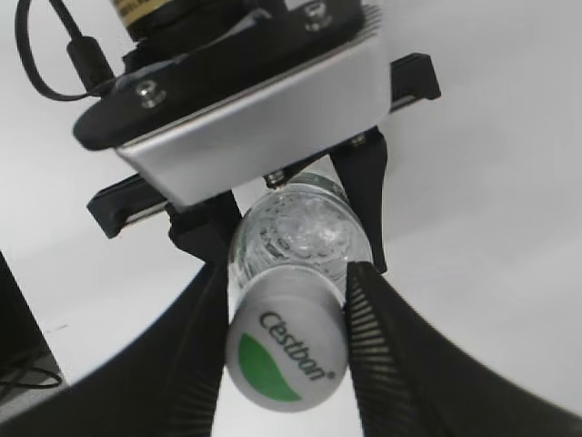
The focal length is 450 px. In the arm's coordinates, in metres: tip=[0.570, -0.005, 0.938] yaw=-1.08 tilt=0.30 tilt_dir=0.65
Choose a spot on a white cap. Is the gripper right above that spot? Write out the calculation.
White cap: at (286, 350)
Where the gripper would land: (289, 295)
Gap right in the image ≈ -0.001 m
Gap up in the image ≈ -0.008 m
Image right, in the arm's axes = (cos(yaw), sin(yaw)) = (cos(-1.08), sin(-1.08)) = (0.471, -0.882)
Image up, in the arm's axes = (-sin(yaw), cos(yaw)) = (0.882, 0.471)
Move = gap right × image right + gap up × image up = -0.001 × (0.471, -0.882) + (-0.008) × (0.882, 0.471) = (-0.008, -0.003) m
Target = tip + move = (0.570, -0.005) + (-0.008, -0.003) = (0.562, -0.008) m
Length of the move = √((-0.008)² + (-0.003)²) = 0.009 m
Lined up (within 0.02 m)? 0.009 < 0.02, so yes
